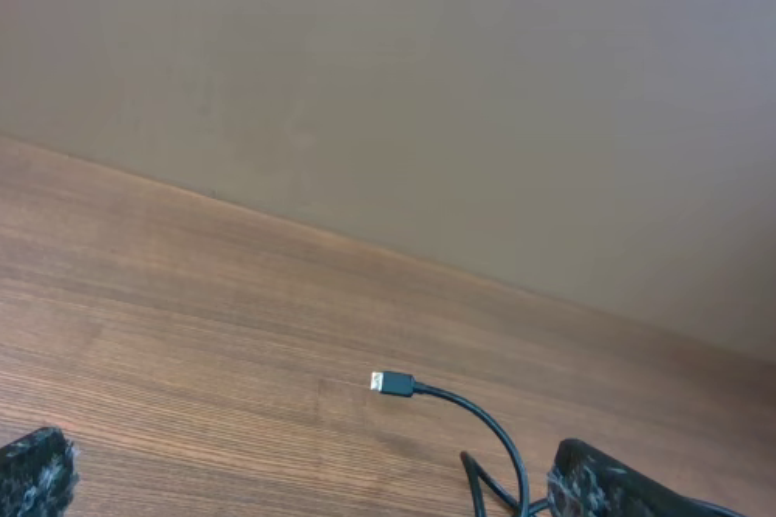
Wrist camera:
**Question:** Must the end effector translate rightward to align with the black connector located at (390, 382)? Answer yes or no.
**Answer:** yes

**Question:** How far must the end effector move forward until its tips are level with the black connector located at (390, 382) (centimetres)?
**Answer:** 22.0 cm or so.

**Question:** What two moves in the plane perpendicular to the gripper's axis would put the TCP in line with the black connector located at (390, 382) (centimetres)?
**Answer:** Shift 5.2 cm right and 15.1 cm down.

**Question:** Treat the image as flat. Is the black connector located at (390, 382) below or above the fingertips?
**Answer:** In the image, the black connector located at (390, 382) is above the fingertips.

